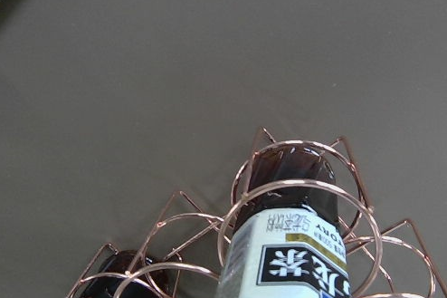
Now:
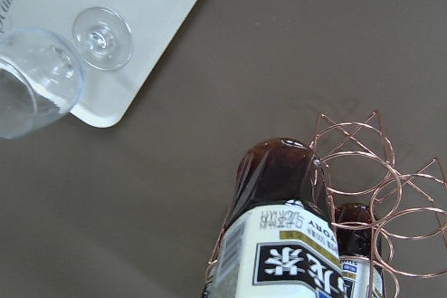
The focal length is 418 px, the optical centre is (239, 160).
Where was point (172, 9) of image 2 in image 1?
out of view
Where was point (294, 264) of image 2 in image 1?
moved
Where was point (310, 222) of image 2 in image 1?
moved
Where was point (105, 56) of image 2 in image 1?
out of view
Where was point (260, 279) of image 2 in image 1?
moved
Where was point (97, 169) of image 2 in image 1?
out of view
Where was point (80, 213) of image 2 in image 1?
out of view
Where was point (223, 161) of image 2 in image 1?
[97, 178]
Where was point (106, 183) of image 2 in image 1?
out of view
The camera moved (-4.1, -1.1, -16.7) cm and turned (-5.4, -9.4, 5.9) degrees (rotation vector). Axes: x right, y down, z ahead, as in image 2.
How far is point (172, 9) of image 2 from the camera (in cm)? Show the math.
Same point in image 1: out of view, so can't triangulate
Depth by eye ≈ 45.1 cm
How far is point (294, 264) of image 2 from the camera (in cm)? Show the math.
Same point in image 1: it moved, so can't triangulate
Depth by eye ≈ 17.7 cm
